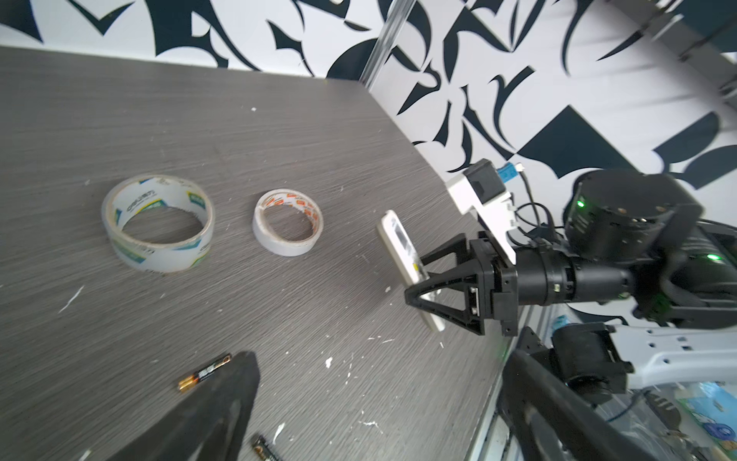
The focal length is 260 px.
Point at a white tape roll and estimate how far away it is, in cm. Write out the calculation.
Pixel: (147, 191)
Edges: (153, 271), (161, 174)
Span in pixels = √((161 − 153)² + (271 − 174)²) = 97 px
Actual span ≈ 9.4 cm
Distance = focal length × actual span / span in pixels = 260 × 9.4 / 97 = 25.2 cm
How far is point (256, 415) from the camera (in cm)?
24.5
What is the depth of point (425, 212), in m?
0.579
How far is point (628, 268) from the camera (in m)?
0.234
